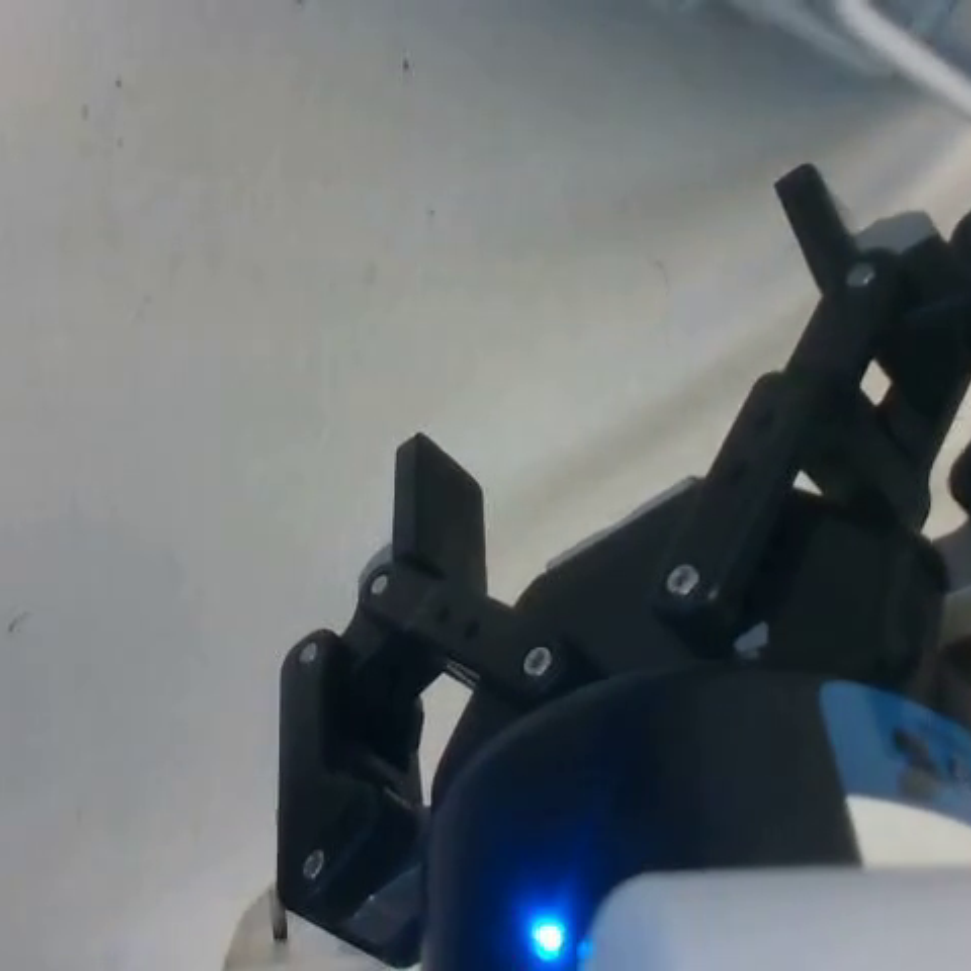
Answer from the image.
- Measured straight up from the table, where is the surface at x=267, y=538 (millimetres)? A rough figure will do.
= 0
